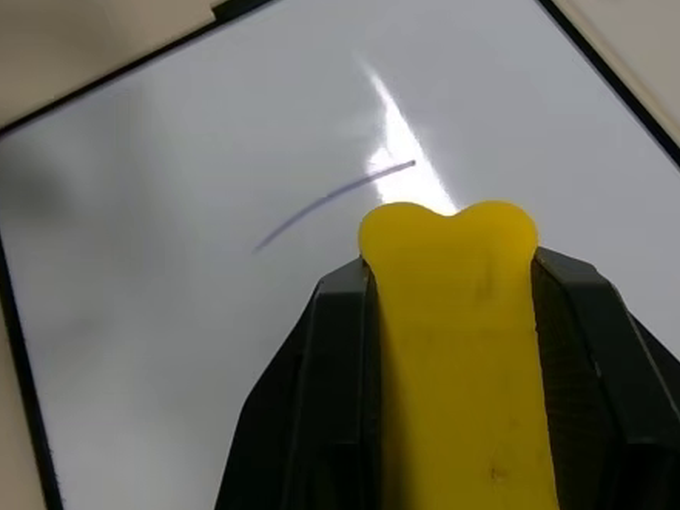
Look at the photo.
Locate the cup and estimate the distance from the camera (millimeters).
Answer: no cup visible
What's the range from the camera to the spot at (511, 62)? (Unit: millimeters) No need to be exact. Just the number.
Answer: 185
What is the depth value of the spot at (622, 325)? (Unit: millimeters) No need to be exact. Just the number.
Answer: 71
What's the camera depth reading for the drawings? (Unit: millimeters) No need to be exact. Just the number.
Answer: 183
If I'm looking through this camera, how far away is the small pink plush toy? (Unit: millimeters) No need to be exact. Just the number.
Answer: small pink plush toy not visible
